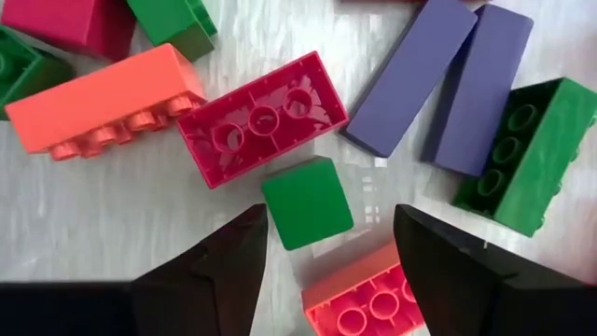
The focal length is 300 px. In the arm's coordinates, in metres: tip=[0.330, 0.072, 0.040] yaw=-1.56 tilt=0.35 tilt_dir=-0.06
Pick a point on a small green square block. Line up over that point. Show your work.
Small green square block: pixel (307, 203)
Going straight down, the gripper lands at: (325, 214)
Gap right in the picture ~ -0.008 m
Gap up in the picture ~ 0.004 m
Picture right, in the arm's axes = (cos(yaw), sin(yaw)) = (cos(-1.56), sin(-1.56)) = (0.011, -1.000)
Picture up, in the arm's axes = (-sin(yaw), cos(yaw)) = (1.000, 0.011)
Move = gap right * picture right + gap up * picture up = -0.008 * (0.011, -1.000) + 0.004 * (1.000, 0.011) = (0.004, 0.008) m
Goal = tip + move = (0.330, 0.072) + (0.004, 0.008) = (0.334, 0.080) m
Distance to move = sqrt(0.004**2 + 0.008**2) = 0.009 m
Already lined up (within 0.02 m)? 0.009 < 0.02, so yes
